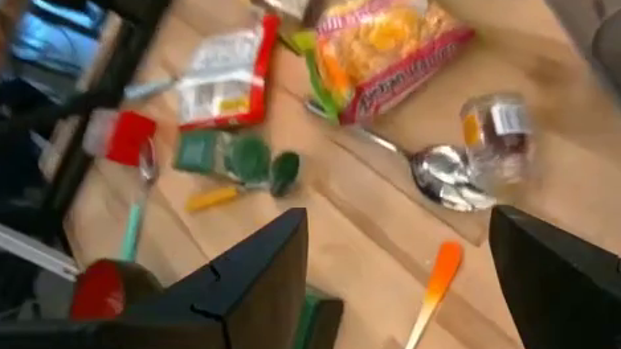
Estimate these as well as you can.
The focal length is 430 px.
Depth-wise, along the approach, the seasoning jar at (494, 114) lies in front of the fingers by 15 cm.
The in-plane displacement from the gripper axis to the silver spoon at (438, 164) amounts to 4 cm right and 6 cm down.
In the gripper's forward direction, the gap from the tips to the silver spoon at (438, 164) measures 19 cm.
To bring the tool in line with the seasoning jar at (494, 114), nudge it right.
